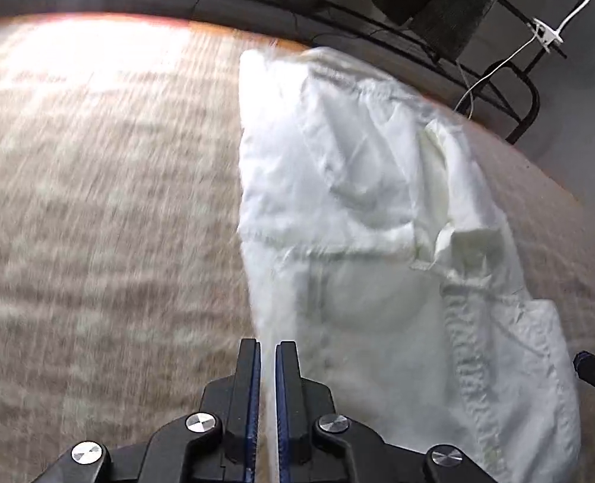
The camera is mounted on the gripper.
The spot at pixel (250, 369) or the spot at pixel (538, 153): which one is nearer the camera? Reply in plain English.
It looks like the spot at pixel (250, 369) is nearer.
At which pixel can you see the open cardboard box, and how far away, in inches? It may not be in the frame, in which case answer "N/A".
N/A
Point to the white shirt. It may not be in the frame, in which case answer "N/A".
(384, 299)
